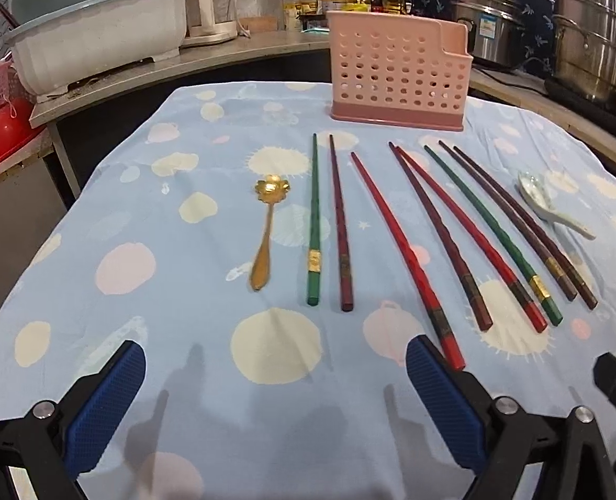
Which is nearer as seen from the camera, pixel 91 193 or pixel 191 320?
pixel 191 320

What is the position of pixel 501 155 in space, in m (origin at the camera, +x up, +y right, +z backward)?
(0.115, 0.245, -0.338)

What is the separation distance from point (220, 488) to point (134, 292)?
129 millimetres

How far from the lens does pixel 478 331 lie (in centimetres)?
16.7

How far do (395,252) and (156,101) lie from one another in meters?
0.570

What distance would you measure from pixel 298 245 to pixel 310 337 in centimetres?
7.4

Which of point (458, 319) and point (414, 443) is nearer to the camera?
point (414, 443)

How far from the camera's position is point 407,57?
33.0 cm

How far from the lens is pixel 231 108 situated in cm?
42.3

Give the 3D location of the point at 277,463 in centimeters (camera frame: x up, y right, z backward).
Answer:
(-9.1, -1.1, -11.4)

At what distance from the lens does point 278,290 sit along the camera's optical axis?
0.623 feet

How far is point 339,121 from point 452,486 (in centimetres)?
40.0

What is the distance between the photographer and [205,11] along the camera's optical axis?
2.042 ft

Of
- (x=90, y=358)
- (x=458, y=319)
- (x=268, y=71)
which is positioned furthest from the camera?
(x=268, y=71)

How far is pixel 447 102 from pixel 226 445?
0.431 m

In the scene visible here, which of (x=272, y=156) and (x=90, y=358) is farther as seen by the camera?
(x=272, y=156)

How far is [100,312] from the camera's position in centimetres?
16.6

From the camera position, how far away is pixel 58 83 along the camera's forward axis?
43.1 centimetres

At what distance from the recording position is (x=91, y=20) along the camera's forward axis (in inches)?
15.34

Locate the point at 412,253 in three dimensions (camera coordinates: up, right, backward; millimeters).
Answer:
(-3, 71, -210)

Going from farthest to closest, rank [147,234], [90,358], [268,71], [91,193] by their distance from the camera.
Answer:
[268,71], [91,193], [147,234], [90,358]

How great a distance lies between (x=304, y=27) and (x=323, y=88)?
64.4 cm

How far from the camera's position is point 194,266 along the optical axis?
0.201 metres
